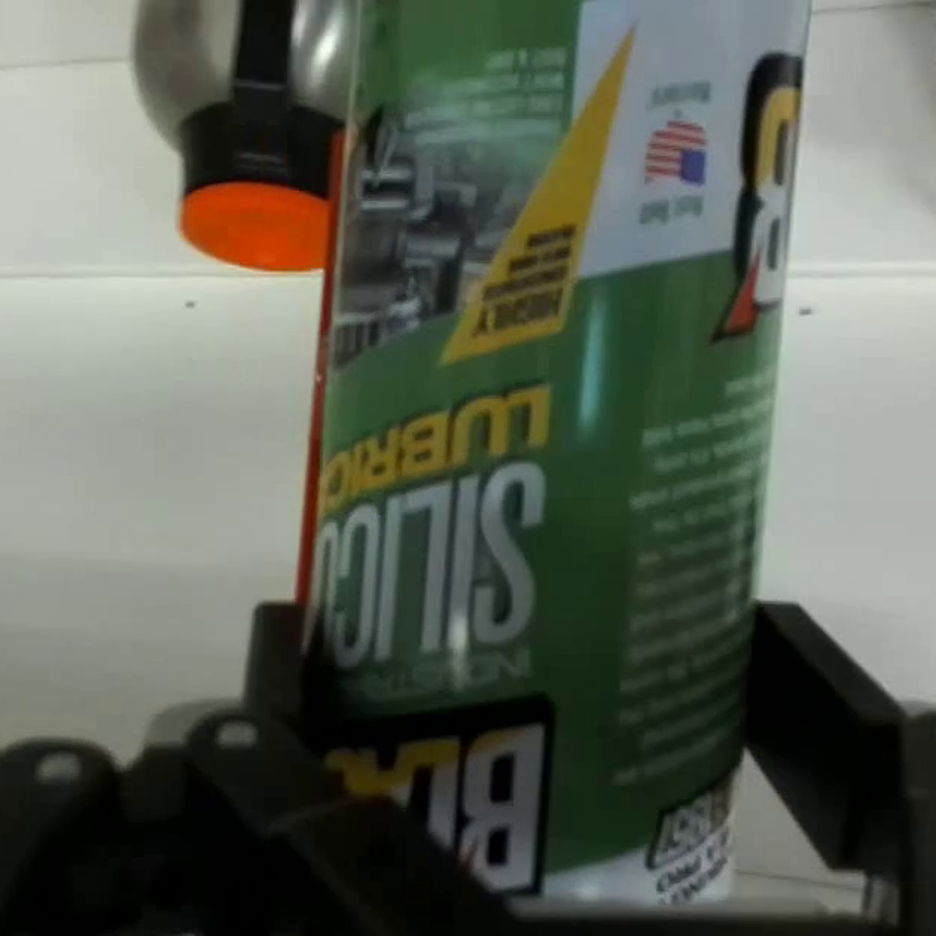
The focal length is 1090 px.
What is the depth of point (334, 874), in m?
0.09
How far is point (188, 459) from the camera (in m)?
0.67
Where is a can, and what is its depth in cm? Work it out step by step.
Location: (558, 265)
Edges: (324, 416), (766, 456)
Apparent size = sqrt((766 - 324)^2 + (456 - 416)^2) = 444 px
True size ≈ 5.5 cm
Distance = focal length * true size / apparent size = 1090 * 5.5 / 444 = 13.5 cm
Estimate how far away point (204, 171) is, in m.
0.50
